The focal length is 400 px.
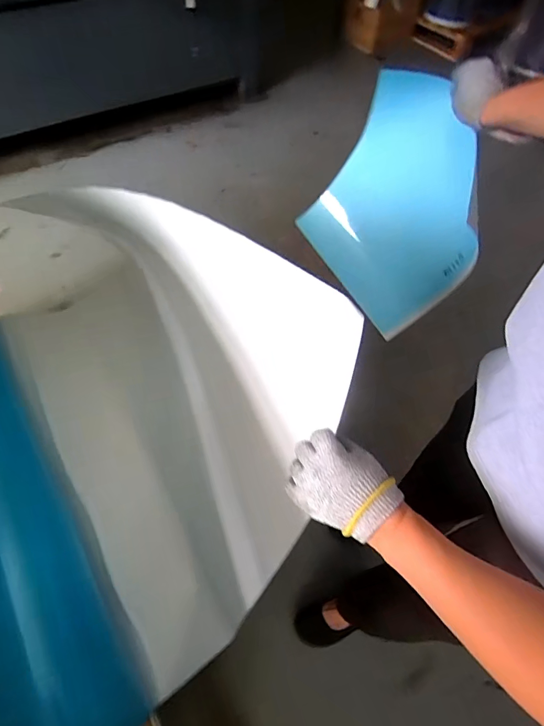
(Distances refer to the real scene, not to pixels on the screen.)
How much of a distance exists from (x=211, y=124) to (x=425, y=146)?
5.811ft

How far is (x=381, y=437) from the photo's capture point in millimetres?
947

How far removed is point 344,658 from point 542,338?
45.50 inches

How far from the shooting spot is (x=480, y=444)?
0.445m

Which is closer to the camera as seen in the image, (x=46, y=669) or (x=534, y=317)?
(x=534, y=317)

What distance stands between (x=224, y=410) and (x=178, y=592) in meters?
0.368

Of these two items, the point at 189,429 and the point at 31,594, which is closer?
the point at 31,594

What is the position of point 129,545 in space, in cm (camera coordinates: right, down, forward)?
(-27.5, 35.0, 77.2)

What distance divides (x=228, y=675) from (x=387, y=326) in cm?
95.3

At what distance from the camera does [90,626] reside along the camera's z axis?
0.675 m

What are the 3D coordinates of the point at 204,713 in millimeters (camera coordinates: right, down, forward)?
(-157, 810, 927)

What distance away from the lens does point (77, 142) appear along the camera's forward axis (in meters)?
2.032

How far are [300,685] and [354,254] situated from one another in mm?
1117

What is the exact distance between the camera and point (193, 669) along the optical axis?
2.089 ft

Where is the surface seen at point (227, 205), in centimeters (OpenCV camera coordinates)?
(-20.0, -71.0, 181.5)

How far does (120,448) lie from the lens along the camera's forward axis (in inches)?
33.28

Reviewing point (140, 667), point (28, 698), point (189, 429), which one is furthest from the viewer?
point (189, 429)

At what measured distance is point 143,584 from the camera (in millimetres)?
739

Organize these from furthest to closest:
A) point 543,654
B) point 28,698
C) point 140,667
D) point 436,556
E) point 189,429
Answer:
point 189,429, point 140,667, point 28,698, point 436,556, point 543,654

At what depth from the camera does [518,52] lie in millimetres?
1979

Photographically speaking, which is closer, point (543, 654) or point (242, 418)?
point (543, 654)

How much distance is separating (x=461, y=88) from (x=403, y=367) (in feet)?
1.775

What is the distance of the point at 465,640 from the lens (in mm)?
322
